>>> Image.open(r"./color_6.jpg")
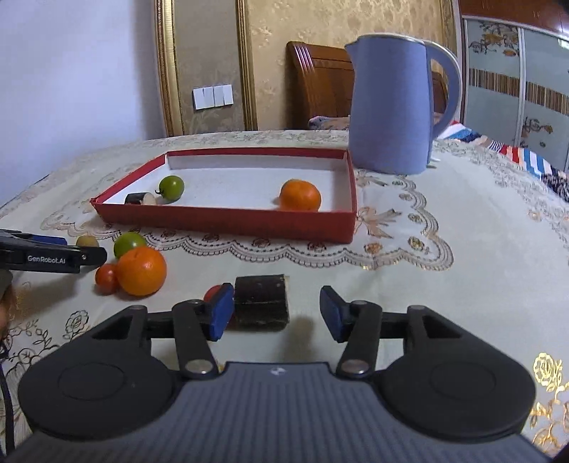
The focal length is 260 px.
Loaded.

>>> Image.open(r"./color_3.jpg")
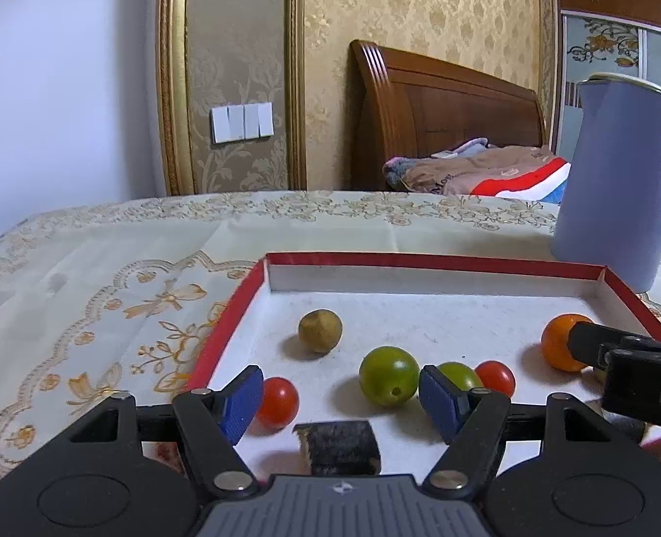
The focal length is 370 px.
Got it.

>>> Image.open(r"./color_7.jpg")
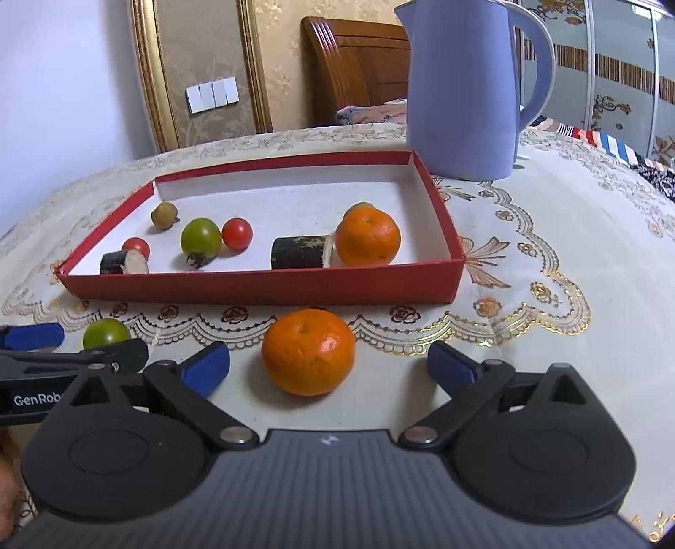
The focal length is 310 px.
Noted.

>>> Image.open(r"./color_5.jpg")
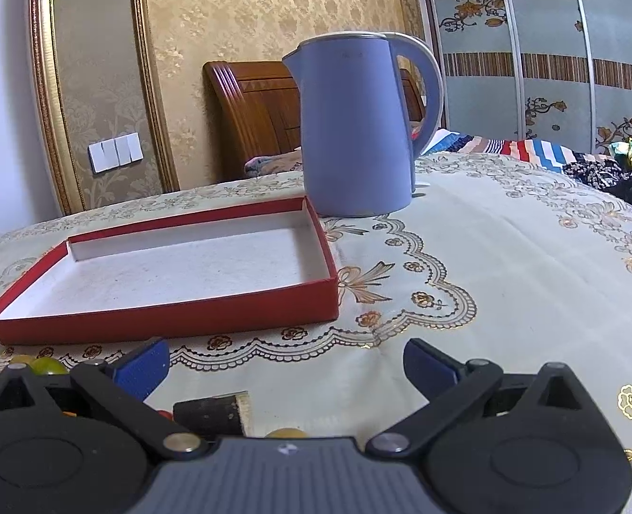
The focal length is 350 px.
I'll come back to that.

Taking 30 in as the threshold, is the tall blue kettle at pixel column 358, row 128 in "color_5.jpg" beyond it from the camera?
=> No
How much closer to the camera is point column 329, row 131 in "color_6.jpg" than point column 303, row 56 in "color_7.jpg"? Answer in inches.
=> 15.4
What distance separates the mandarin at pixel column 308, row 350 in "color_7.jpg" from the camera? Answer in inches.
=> 5.2
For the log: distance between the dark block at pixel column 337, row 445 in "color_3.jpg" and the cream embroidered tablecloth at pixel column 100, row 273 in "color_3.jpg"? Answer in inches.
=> 13.1
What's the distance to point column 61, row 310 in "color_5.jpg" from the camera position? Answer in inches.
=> 11.3
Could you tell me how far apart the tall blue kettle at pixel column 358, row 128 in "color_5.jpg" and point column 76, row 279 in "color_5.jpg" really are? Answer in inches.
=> 15.0
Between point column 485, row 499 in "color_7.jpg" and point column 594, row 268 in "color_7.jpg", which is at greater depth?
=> point column 594, row 268 in "color_7.jpg"
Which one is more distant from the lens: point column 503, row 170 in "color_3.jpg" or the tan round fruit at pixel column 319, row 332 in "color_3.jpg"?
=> point column 503, row 170 in "color_3.jpg"
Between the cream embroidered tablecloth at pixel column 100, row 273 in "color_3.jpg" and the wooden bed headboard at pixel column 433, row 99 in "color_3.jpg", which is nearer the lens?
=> cream embroidered tablecloth
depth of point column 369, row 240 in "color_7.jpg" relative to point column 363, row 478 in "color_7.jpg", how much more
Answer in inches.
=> 5.9
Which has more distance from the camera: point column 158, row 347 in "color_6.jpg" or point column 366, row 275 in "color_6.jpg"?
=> point column 366, row 275 in "color_6.jpg"
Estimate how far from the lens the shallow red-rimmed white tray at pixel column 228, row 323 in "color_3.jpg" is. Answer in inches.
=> 8.9
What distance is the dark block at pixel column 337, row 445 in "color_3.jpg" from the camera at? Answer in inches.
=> 5.5
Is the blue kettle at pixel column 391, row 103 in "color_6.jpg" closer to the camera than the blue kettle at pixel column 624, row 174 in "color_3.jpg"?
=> No
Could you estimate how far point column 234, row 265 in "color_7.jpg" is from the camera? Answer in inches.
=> 9.3
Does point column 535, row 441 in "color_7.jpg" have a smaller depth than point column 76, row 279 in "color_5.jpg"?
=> Yes
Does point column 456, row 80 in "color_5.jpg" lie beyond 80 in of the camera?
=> Yes
